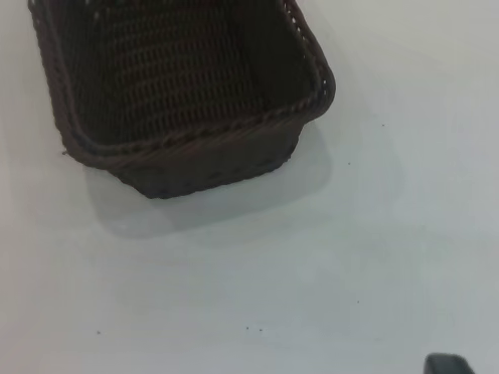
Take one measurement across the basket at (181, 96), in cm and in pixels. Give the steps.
Physical span ≈ 19.4 cm
Edges: (51, 99), (332, 99)
Apparent span = 332 − 51 = 281 px
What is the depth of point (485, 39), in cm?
64.2
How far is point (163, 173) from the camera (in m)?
0.450
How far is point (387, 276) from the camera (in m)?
0.493
